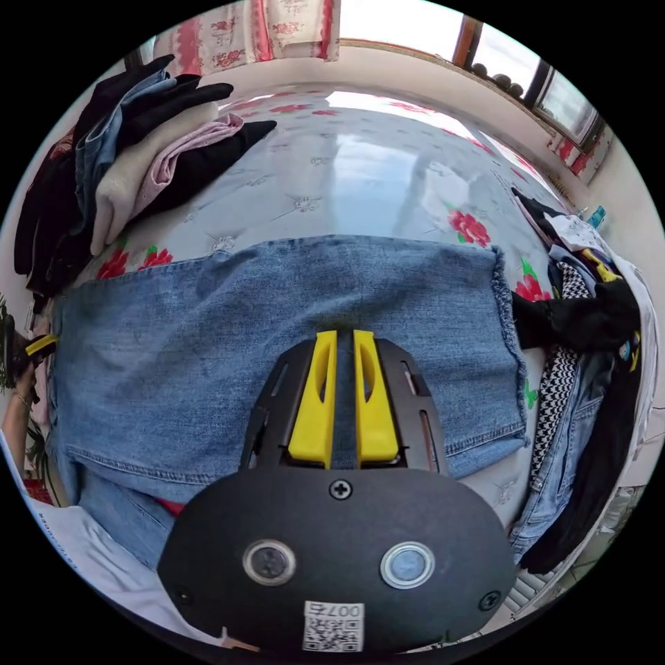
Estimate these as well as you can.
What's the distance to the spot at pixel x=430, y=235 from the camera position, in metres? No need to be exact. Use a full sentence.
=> The z-distance from the camera to the spot at pixel x=430, y=235 is 0.23 metres.
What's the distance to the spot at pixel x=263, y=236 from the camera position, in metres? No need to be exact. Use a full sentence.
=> The z-distance from the camera to the spot at pixel x=263, y=236 is 0.22 metres.
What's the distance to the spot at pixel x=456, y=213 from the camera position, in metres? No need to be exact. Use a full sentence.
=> The z-distance from the camera to the spot at pixel x=456, y=213 is 0.26 metres.
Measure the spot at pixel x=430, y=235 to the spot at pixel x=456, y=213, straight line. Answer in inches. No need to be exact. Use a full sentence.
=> The distance separating the spot at pixel x=430, y=235 and the spot at pixel x=456, y=213 is roughly 5 inches.
